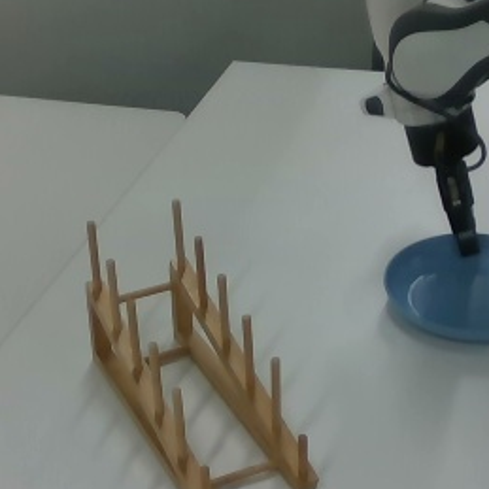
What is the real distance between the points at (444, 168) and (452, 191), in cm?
2.7
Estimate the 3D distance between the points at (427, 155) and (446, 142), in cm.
2.6
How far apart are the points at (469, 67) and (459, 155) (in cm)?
20.2
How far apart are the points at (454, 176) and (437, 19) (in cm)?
24.2
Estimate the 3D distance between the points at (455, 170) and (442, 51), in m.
0.222
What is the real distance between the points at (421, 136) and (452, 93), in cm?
16.3
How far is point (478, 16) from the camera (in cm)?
104.8
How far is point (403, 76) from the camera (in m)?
1.121
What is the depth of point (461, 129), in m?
1.259
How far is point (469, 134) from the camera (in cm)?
126.8
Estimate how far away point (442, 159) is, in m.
1.275
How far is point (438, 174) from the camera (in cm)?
133.2
